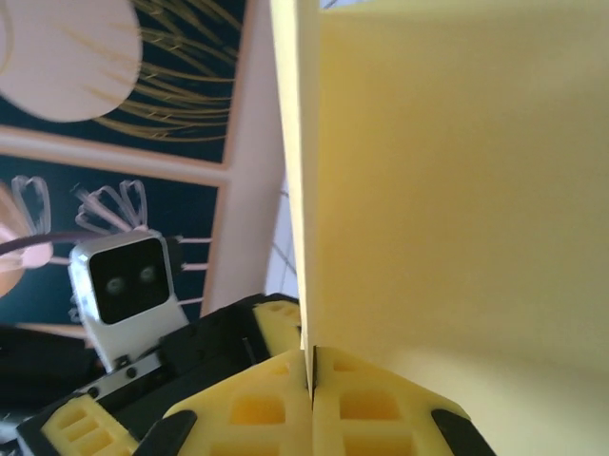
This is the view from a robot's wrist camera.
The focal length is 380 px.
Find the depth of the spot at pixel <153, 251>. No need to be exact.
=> About 0.21m
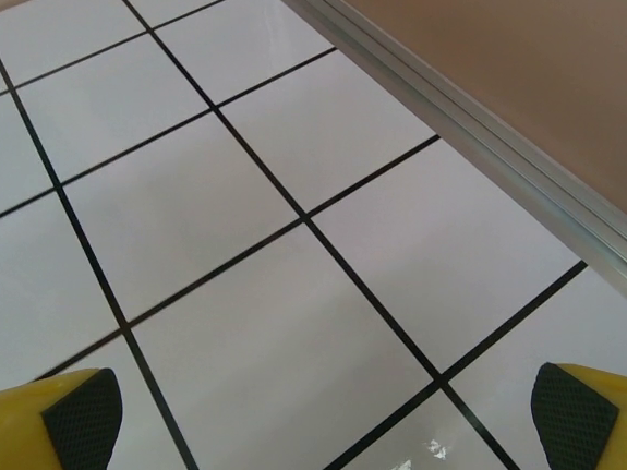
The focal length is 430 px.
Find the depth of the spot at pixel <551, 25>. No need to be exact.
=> About 0.22m
